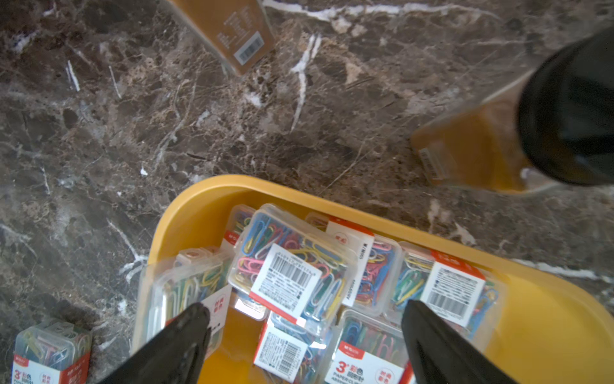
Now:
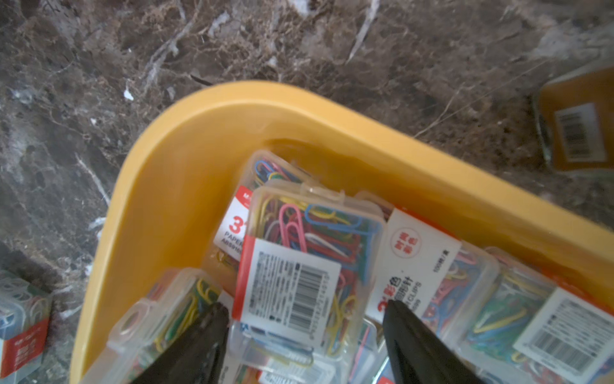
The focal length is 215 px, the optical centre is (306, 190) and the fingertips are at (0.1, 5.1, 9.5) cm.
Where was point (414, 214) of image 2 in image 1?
[342, 222]
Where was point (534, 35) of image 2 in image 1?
[403, 102]
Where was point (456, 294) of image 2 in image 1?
[381, 272]
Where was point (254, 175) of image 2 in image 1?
[235, 221]
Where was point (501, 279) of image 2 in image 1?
[405, 261]
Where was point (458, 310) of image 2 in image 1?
[383, 285]
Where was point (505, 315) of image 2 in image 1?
[412, 286]
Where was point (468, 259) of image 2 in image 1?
[384, 247]
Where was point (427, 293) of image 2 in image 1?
[358, 274]
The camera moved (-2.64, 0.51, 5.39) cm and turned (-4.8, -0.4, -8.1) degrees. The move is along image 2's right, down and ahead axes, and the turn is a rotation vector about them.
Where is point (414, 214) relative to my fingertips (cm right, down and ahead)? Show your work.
Same point in image 1: (342, 222)
Lens distortion: small
Without the rotation = (342, 222) rotated by (4.8, 0.4, 8.1) degrees = (340, 209)
Disparity in x = 340 - 414 = -74 px
Pixels from centre = 340 - 306 = 34 px
Depth = (focal length * move right - pixels from centre * move ahead) / disparity = (215 * (-2.64) - 34 * 5.39) / (-74) = (-567.6 - 183.26) / (-74) = -750.86 / (-74) = 10.1 cm
Right of the camera = (x - centre x) * depth / focal length = (414 - 306) * 10.1 / 215 = 5.1 cm
Down from the camera = (y - centre y) * depth / focal length = (214 - 190) * 10.1 / 215 = 1.1 cm
Offset = (right, down, depth) - fingertips = (5.1, 1.1, 10.1) - (0.1, 5.1, 9.5) = (5.0, -4.0, 0.6) cm
Is that point where the fingertips would close? no
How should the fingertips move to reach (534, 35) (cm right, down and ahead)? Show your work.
Same point in image 1: (403, 102)
Lens distortion: small
Without the rotation = (403, 102) rotated by (4.8, 0.4, 8.1) degrees = (422, 95)
Disparity in x = 422 - 534 = -112 px
Pixels from centre = 422 - 306 = 116 px
Depth = (focal length * move right - pixels from centre * move ahead) / disparity = (215 * (-2.64) - 116 * 5.39) / (-112) = (-567.6 - 625.24) / (-112) = -1192.84 / (-112) = 10.7 cm
Right of the camera ~ 11.4 cm
Down from the camera ~ -7.3 cm
Offset = (right, down, depth) - fingertips = (11.4, -7.3, 10.7) - (0.1, 5.1, 9.5) = (11.3, -12.4, 1.2) cm
Is that point where the fingertips would close? no
